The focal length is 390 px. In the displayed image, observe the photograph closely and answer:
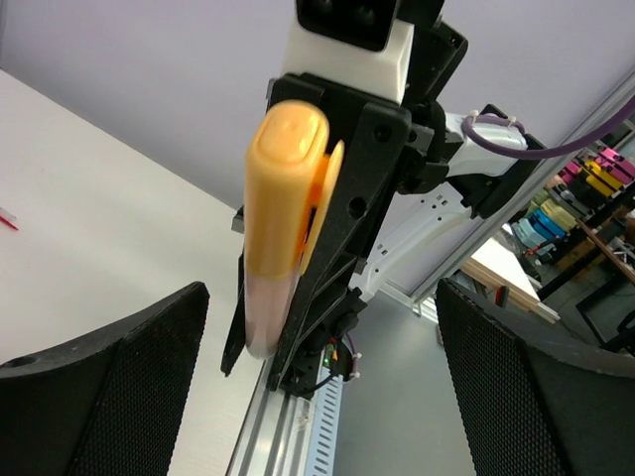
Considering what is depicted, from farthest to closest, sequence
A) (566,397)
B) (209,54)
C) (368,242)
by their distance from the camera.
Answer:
(209,54), (368,242), (566,397)

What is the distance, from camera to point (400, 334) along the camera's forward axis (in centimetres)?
79.9

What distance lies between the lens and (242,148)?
2.618 ft

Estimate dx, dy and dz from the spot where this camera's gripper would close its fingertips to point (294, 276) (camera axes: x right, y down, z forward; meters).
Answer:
(-0.006, -0.008, -0.039)

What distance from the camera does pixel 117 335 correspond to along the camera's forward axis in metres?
0.094

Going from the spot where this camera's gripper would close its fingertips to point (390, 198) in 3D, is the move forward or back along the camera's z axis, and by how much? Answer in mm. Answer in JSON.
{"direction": "forward", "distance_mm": 55}

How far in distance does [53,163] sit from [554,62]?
838mm

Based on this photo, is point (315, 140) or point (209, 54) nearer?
point (315, 140)

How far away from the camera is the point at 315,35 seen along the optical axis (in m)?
0.172

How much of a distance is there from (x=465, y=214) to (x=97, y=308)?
0.487 m

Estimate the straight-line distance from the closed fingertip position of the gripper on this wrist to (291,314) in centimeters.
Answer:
1.7

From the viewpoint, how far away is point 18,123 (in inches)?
25.01

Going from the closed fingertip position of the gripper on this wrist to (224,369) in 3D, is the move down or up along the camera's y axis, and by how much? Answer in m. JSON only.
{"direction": "down", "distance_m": 0.034}

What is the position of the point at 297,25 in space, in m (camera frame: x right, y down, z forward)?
(-0.012, -0.095, 0.171)

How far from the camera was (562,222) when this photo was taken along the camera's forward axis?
13.549 feet

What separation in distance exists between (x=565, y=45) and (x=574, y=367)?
29.35 inches

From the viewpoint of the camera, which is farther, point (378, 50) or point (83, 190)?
point (83, 190)

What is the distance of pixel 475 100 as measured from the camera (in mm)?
694

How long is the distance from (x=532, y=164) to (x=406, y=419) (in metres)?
0.435

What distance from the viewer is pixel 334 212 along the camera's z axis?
0.552 feet

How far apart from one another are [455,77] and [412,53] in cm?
52.5

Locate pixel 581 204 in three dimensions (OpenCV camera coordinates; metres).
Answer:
(2.900, -0.391, 4.315)

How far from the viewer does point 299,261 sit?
0.343 feet

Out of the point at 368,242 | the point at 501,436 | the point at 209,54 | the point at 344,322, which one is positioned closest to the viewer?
the point at 501,436

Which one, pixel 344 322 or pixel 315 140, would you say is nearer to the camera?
pixel 315 140

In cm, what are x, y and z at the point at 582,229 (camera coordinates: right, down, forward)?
(252.1, -9.8, 373.7)

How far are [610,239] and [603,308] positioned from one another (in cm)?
77.2
